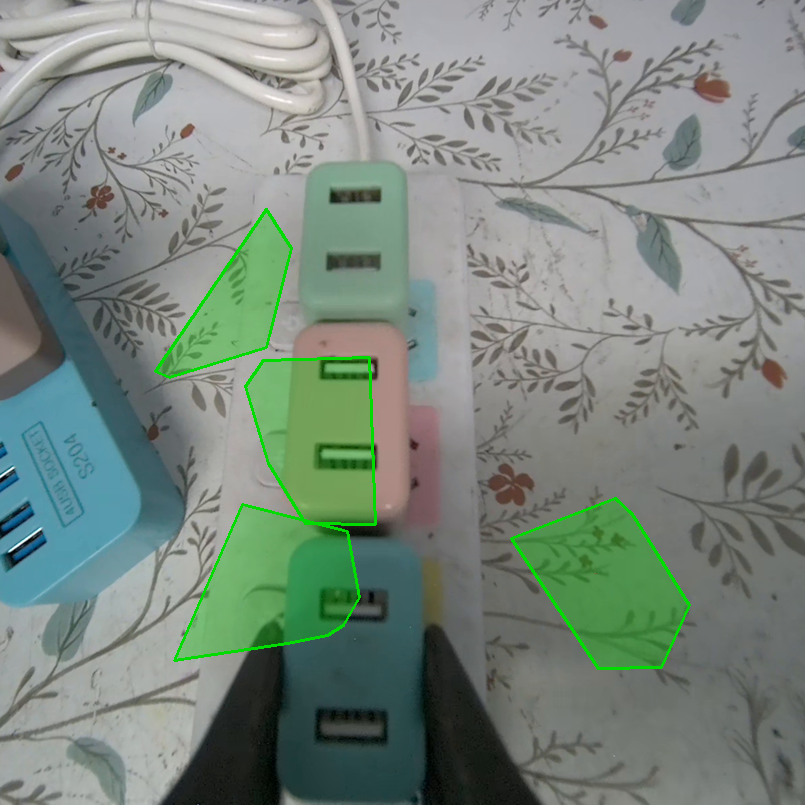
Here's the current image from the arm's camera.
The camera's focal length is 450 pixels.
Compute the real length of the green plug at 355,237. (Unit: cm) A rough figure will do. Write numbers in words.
Four centimetres.

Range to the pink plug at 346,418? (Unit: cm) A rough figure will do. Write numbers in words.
Nine centimetres.

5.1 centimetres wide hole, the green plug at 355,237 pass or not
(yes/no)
Yes.

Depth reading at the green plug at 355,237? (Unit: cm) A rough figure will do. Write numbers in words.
Eleven centimetres.

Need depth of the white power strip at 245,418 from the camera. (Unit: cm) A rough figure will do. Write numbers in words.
Fourteen centimetres.

